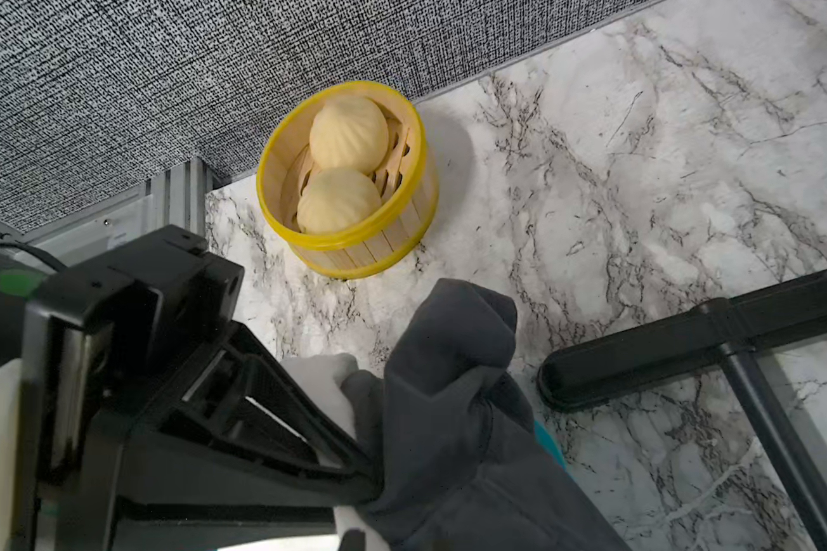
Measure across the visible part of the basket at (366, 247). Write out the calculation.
True size ≈ 17.5 cm
Edge pixels: (293, 110), (413, 247)
Size in pixels = sqrt((413 - 293)^2 + (247 - 110)^2) = 182 px
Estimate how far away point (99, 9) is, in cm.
38.4
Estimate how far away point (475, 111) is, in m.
0.430
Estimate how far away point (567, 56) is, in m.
0.418
